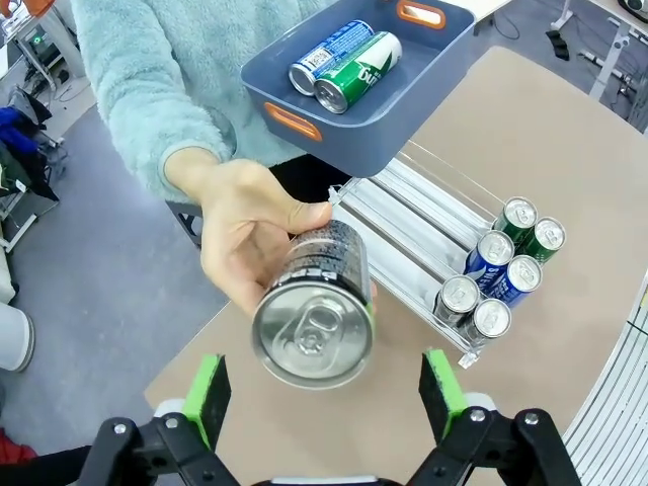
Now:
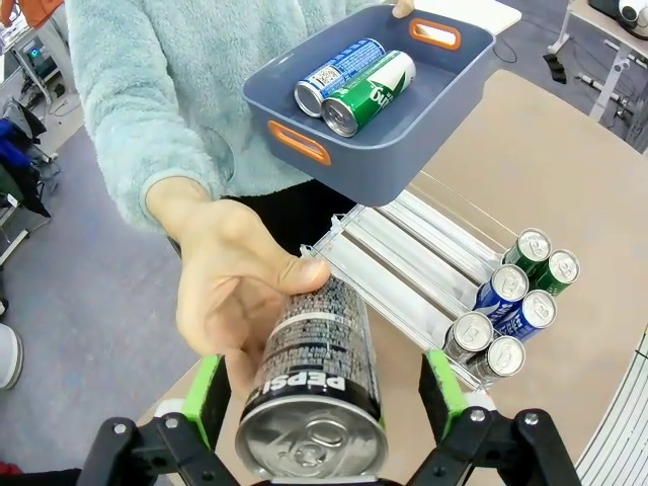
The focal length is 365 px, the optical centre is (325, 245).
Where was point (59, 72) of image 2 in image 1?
[62, 58]
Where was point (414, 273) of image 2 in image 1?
[407, 241]
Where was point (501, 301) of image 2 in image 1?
[487, 265]
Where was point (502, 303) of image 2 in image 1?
[488, 267]
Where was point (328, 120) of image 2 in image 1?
[321, 99]
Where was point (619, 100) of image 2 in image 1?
[622, 78]
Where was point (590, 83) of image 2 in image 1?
[593, 60]
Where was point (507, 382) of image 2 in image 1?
[495, 345]
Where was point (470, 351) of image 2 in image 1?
[457, 313]
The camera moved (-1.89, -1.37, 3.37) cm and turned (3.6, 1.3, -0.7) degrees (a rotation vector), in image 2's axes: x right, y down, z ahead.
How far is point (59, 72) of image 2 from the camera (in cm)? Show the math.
In image 1: (62, 58)
Lens distortion: too large to triangulate
Depth ≈ 311.1 cm
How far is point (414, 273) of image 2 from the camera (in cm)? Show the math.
In image 1: (407, 241)
Lens distortion: small
Without the rotation = (407, 241) rotated by (-3.6, -1.3, 0.7) degrees = (398, 265)
Shift in x = 398 - 414 = -16 px
Pixels from centre = 398 - 325 = 73 px
Depth = (focal length * move right - pixels from centre * move ahead) / shift = (365 * (-1.89) - 73 * 3.37) / (-16) = (-689.85 - 246.01) / (-16) = -935.86 / (-16) = 58.5 cm
